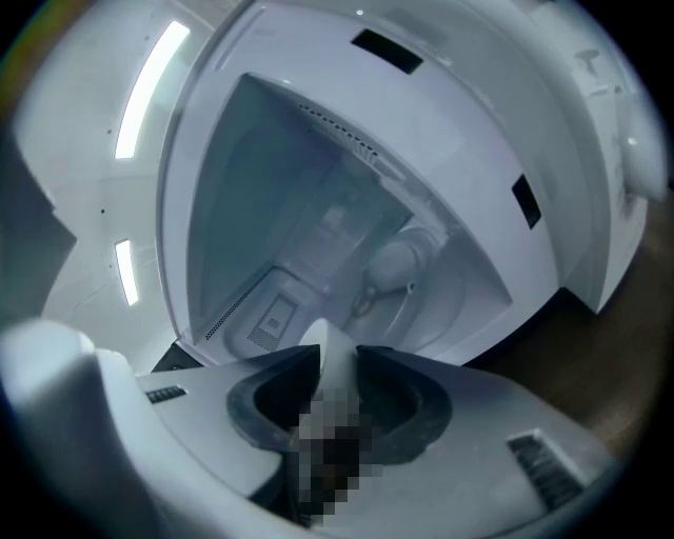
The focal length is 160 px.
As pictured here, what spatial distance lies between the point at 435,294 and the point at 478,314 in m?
0.045

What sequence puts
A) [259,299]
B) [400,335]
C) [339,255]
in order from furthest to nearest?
[339,255]
[259,299]
[400,335]

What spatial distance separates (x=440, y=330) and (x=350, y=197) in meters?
0.276

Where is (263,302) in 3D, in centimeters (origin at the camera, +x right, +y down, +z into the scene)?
(-15.6, 7.3, 31.1)

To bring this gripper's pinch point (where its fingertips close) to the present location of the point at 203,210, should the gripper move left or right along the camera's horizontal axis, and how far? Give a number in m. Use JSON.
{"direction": "left", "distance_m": 0.070}

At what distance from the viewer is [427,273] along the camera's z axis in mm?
146

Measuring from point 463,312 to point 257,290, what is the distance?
0.328 m

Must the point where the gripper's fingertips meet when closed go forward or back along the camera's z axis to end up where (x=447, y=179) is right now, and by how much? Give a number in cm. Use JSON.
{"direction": "back", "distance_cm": 6.1}

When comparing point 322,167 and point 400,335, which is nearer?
point 400,335

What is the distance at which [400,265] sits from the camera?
0.648 ft

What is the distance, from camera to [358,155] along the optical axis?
0.093m

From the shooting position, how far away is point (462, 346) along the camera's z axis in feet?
0.275

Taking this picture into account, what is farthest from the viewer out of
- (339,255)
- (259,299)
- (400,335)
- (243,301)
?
(339,255)

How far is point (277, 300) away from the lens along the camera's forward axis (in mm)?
342

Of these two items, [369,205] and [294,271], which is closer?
[369,205]

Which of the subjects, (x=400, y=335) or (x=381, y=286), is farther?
(x=381, y=286)

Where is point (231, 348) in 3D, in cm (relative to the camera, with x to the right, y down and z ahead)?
(-16.0, 12.1, 19.7)

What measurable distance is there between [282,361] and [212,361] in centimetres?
19.5

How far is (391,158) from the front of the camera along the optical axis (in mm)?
52

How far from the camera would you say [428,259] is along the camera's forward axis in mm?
156

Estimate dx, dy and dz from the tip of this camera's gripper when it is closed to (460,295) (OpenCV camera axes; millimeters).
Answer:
(95, -33, -9)

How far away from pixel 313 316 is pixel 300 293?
6.6 centimetres

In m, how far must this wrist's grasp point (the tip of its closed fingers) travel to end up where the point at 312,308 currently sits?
0.277

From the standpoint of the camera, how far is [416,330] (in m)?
0.119

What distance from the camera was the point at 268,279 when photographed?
337 mm

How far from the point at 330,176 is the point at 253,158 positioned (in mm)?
224

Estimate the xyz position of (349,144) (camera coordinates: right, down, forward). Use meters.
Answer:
(0.006, -0.072, 0.080)
